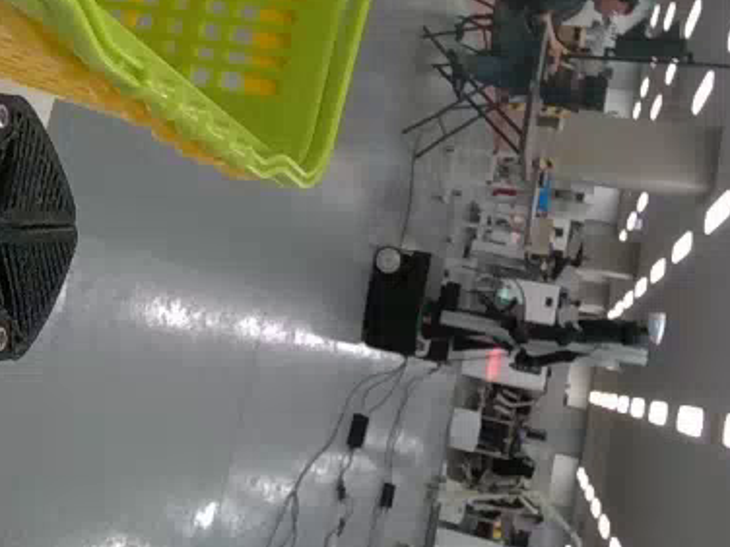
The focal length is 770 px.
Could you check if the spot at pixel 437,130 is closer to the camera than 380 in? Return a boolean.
True

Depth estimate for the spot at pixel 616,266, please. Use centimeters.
968.8 cm

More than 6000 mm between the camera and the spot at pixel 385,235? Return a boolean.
False

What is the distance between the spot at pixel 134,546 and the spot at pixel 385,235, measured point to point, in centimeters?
265.5 cm

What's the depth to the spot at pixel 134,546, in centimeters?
224.1 cm

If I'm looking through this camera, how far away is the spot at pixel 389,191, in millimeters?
4490 mm

